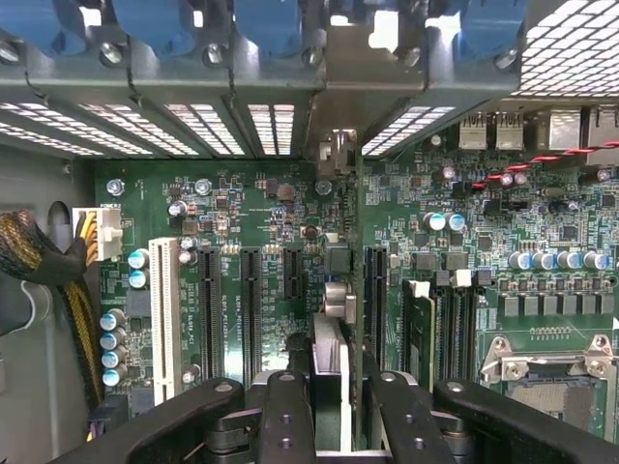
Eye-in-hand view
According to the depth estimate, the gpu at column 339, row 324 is 140 mm from the camera.
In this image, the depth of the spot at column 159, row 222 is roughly 186 mm.
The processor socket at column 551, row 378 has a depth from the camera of 200 mm.
